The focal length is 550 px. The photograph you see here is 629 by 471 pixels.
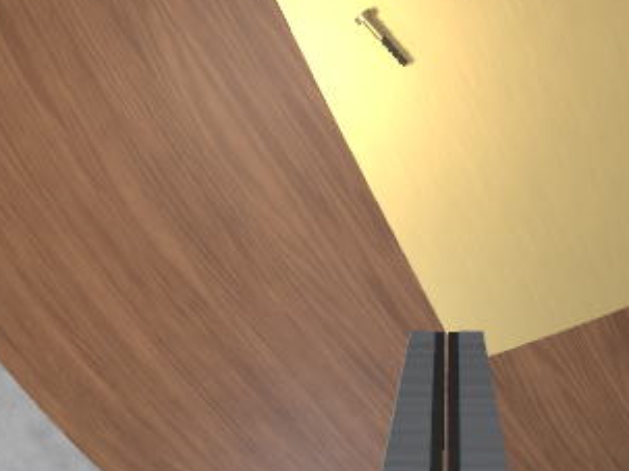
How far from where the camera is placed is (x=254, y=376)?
0.467 m

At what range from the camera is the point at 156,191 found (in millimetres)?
410

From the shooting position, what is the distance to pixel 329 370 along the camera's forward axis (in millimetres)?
444

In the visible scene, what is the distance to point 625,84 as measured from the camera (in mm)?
293

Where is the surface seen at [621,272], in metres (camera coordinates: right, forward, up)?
(0.217, 0.347, -0.028)

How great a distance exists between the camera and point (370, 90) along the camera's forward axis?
338mm

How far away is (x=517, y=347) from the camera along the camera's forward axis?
0.394 metres

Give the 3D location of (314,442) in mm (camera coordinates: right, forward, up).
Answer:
(-6, 489, -192)

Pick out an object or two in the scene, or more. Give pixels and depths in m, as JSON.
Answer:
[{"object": "bolt", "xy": [380, 36], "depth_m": 0.314}]

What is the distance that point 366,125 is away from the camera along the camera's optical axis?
349 millimetres

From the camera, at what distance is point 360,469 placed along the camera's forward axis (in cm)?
49.3
